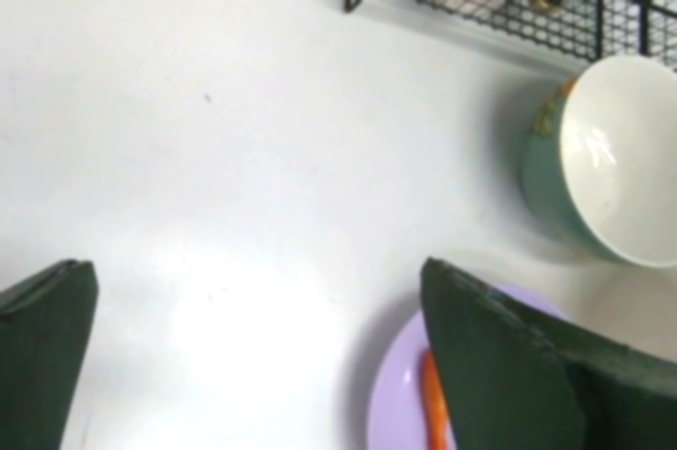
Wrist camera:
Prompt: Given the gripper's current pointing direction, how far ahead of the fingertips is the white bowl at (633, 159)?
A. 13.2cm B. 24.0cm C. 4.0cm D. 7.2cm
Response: B. 24.0cm

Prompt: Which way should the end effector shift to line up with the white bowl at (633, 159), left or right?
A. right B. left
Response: A. right

